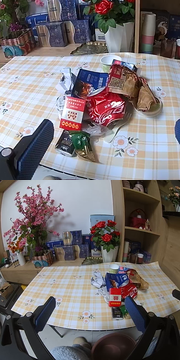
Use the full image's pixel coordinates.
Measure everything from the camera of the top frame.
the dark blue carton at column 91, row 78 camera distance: 19.4 in
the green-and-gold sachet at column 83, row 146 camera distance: 13.4 in
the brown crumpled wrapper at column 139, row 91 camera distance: 15.3 in
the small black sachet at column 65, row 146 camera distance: 13.8 in
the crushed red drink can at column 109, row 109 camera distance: 15.6 in
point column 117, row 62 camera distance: 20.3 in
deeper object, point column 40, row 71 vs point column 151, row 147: point column 40, row 71
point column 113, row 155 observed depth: 13.1 in
